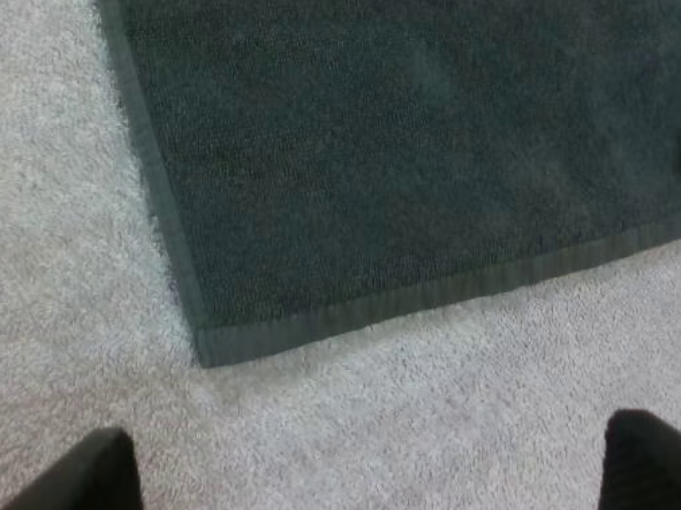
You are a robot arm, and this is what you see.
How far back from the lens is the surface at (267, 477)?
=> 0.303 meters
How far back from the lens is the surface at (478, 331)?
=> 0.339 meters
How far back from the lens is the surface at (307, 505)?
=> 0.305 meters
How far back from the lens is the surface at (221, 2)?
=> 0.335 meters
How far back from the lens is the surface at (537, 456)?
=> 0.336 meters
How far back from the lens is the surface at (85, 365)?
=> 0.292 meters
